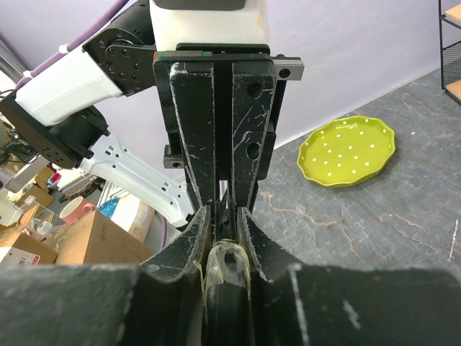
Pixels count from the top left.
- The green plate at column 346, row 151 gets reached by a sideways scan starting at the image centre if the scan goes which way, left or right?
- right
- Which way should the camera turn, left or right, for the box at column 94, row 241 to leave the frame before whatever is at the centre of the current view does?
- right
